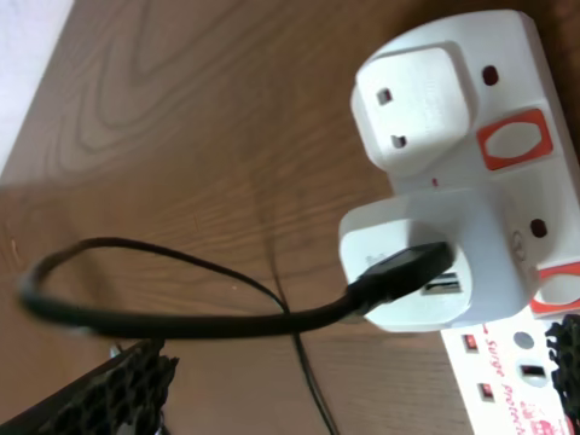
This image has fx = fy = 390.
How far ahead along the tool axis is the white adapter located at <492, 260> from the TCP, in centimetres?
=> Measured along the approach axis, the fingertips are short of the white adapter located at <492, 260> by 2.6 cm.
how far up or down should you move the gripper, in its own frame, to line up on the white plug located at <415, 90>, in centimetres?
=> In gripper coordinates, the vertical correction needed to align with the white plug located at <415, 90> is 5.4 cm up.
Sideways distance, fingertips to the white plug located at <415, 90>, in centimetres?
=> The TCP must translate sideways to align with the white plug located at <415, 90>, by 2.5 cm to the right.
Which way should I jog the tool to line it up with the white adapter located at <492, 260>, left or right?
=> Relative to the end effector, the white adapter located at <492, 260> falls on the right.
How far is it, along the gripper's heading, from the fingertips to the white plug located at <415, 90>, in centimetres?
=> In the gripper's forward direction, the gap from the tips to the white plug located at <415, 90> measures 7.7 cm.
